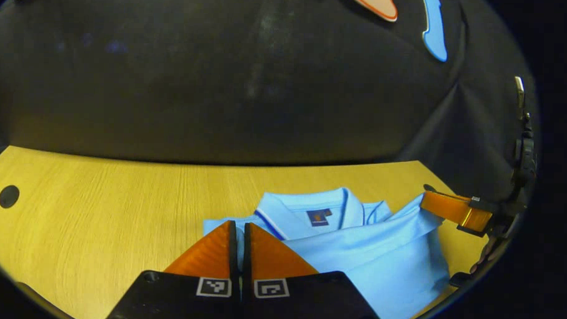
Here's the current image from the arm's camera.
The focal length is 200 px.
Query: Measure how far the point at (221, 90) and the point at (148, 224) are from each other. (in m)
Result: About 0.185 metres apart.
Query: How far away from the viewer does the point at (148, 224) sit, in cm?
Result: Estimated at 16.0 centimetres.
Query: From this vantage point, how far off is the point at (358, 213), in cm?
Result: It's about 26.0 centimetres away.
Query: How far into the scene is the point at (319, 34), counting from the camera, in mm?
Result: It's roughly 194 millimetres from the lens.
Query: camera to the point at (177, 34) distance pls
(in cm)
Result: I'd say 13.7 centimetres.
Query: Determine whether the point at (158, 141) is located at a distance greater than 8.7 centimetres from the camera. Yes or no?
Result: Yes
